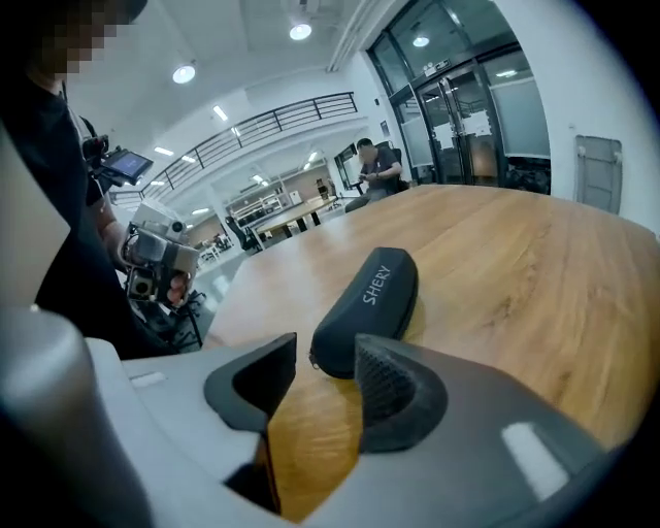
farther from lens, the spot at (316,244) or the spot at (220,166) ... the spot at (220,166)
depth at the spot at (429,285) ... 7 in
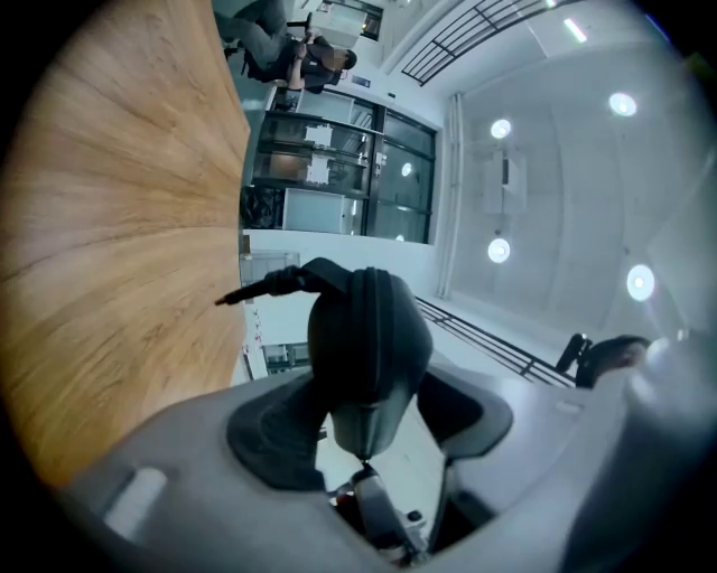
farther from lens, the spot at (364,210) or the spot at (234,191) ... the spot at (364,210)
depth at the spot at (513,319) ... 108 in
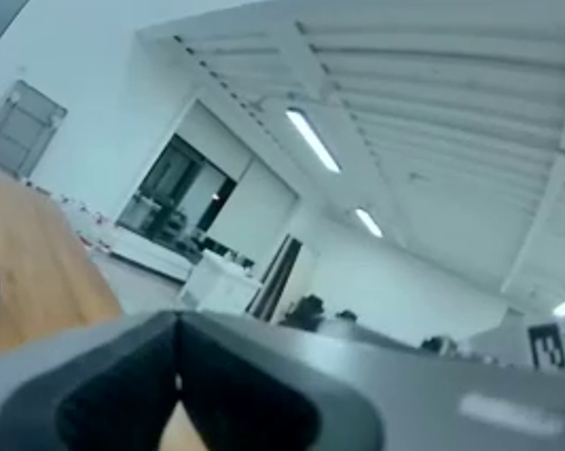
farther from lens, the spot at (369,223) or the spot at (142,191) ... the spot at (369,223)
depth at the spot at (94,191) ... 123 in
